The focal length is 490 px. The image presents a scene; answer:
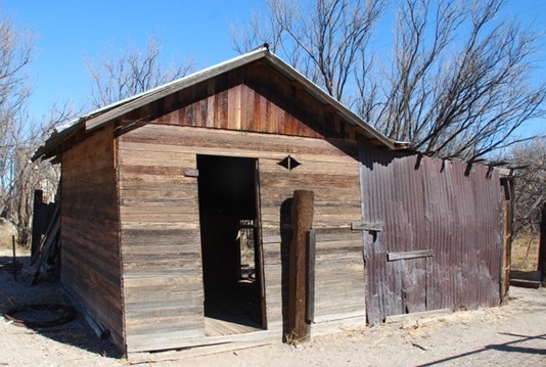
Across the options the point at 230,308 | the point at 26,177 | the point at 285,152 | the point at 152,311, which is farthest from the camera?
the point at 26,177

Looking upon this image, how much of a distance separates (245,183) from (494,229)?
5155mm

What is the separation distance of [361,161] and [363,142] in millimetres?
328

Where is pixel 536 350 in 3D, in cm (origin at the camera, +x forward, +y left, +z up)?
(704, -378, -240)

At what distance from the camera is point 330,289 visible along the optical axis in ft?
25.3

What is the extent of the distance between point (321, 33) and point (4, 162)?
53.9 ft

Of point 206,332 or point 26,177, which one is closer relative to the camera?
point 206,332

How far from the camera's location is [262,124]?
7.36 metres

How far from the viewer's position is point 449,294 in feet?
30.3

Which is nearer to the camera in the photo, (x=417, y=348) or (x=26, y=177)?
(x=417, y=348)

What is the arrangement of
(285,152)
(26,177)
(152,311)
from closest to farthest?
1. (152,311)
2. (285,152)
3. (26,177)

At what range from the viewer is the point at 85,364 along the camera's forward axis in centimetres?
602

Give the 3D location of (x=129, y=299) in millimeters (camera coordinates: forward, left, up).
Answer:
(6111, 1828, -1469)

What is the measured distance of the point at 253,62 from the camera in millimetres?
7296

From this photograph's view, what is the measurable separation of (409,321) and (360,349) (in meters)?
1.82

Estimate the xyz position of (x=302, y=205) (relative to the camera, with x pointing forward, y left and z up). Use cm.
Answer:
(719, -43, -33)

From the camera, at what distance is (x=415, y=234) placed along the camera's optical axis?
8832 mm

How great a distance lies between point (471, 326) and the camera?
855 cm

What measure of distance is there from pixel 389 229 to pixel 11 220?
19.0 meters

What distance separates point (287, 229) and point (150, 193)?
218 cm

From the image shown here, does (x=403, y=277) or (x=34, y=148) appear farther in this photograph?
(x=34, y=148)

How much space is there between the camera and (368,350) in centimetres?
707

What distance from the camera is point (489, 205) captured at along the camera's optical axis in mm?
9966
